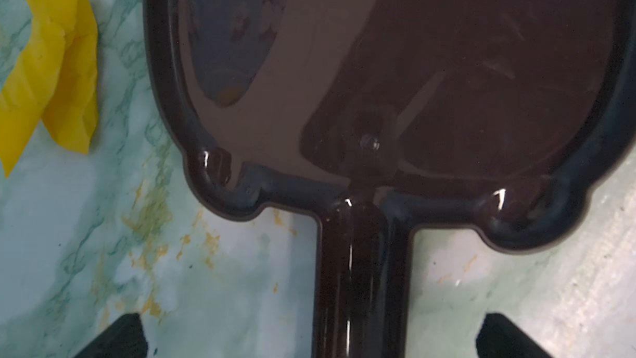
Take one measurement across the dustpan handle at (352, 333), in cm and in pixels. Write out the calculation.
Real size ≈ 3.0 cm
Edge pixels: (313, 331), (405, 337)
Size in pixels = √((405 − 313)² + (337 − 331)²) = 92 px
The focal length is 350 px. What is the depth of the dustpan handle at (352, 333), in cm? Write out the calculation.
Depth = focal length × real size / size in pixels = 350 × 3.0 / 92 = 11.4 cm
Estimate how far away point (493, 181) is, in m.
0.111
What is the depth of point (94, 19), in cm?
14.5
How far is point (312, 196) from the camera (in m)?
0.118
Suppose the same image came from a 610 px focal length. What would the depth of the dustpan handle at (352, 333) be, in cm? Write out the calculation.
Depth = focal length × real size / size in pixels = 610 × 3.0 / 92 = 19.9 cm
